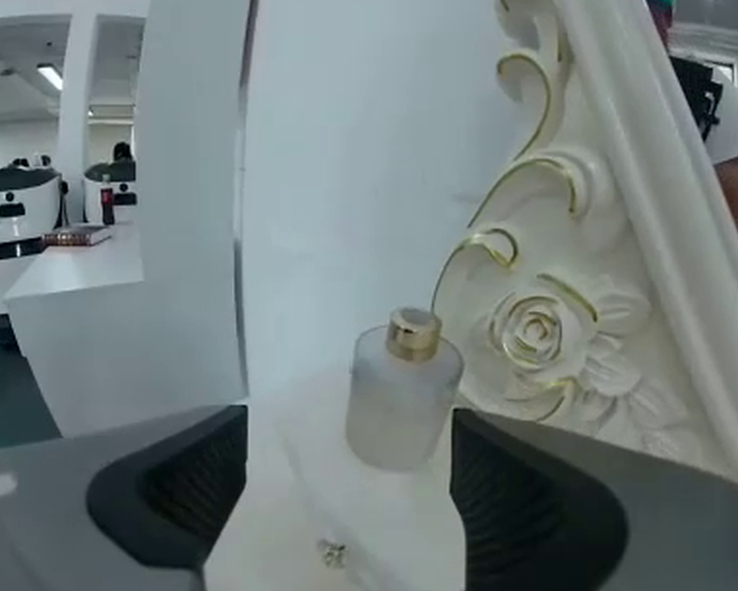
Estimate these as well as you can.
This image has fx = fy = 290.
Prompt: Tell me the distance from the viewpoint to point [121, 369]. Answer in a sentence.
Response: I'd estimate 675 mm.

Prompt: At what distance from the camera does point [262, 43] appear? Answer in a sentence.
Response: It's roughly 558 mm from the lens.

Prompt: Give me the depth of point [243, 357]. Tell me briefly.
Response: About 949 mm from the camera.

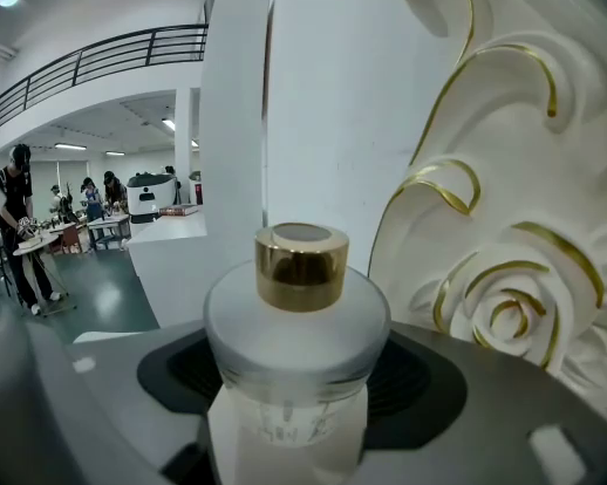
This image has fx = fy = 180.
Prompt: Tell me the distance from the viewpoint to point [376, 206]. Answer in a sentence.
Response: I'd estimate 192 mm.

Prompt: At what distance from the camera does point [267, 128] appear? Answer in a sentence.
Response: It's roughly 662 mm from the lens.

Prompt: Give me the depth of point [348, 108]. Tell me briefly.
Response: About 204 mm from the camera.

